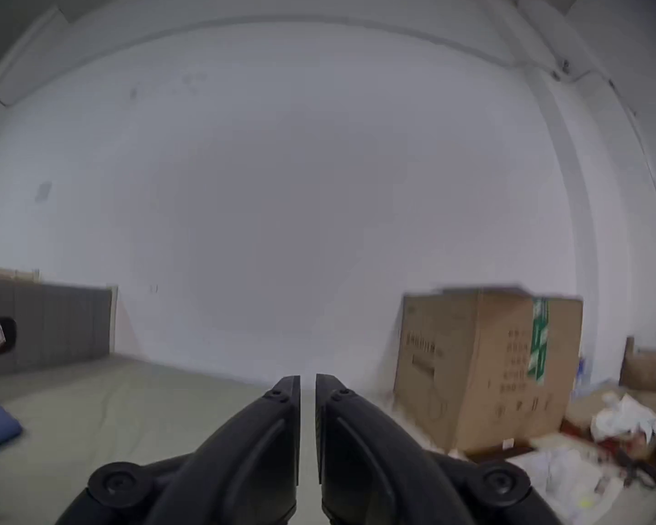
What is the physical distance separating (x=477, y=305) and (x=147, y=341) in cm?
142.2

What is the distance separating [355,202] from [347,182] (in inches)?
4.65

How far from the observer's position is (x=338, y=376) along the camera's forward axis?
114.8 centimetres

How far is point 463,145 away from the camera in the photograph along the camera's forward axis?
1.440 metres

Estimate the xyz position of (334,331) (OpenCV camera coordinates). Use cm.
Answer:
(3.2, 32.4, 118.4)

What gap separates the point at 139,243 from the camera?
1142mm

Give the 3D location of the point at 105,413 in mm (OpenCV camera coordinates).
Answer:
(-622, 428, 460)

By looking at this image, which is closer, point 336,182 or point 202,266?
point 202,266

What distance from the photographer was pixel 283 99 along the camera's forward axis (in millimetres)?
1377

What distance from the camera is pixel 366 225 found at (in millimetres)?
1285

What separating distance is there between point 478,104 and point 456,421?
2045 millimetres

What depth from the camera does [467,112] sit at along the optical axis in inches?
59.06

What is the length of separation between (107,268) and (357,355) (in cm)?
142.9

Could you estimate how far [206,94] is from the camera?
1.343 metres

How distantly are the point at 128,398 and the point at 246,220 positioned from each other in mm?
945

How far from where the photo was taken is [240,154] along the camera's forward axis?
1.285 meters

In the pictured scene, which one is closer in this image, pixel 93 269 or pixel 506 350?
pixel 506 350

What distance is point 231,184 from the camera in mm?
1250

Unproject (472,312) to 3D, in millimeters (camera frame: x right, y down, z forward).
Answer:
(396, 132, 632)

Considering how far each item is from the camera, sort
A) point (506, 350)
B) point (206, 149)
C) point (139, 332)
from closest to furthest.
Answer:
1. point (506, 350)
2. point (139, 332)
3. point (206, 149)

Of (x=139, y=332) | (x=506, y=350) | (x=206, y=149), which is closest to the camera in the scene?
(x=506, y=350)

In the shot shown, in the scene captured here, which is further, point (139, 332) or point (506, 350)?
point (139, 332)

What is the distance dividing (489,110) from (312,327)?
2.010 m
